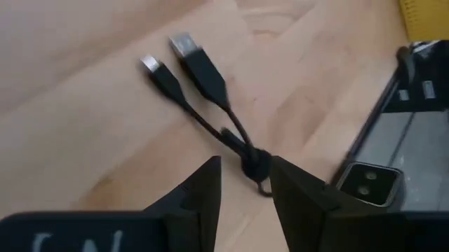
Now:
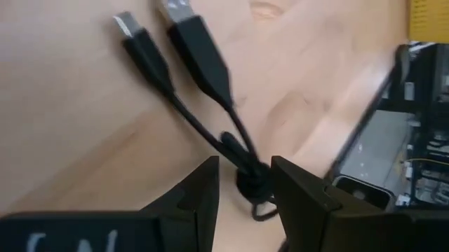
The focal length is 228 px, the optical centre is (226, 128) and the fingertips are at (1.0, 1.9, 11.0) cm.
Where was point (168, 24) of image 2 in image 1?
[179, 57]
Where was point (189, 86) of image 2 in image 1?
[198, 96]
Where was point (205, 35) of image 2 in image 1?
[207, 60]
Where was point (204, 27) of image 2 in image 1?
[206, 55]
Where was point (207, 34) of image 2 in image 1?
[209, 59]
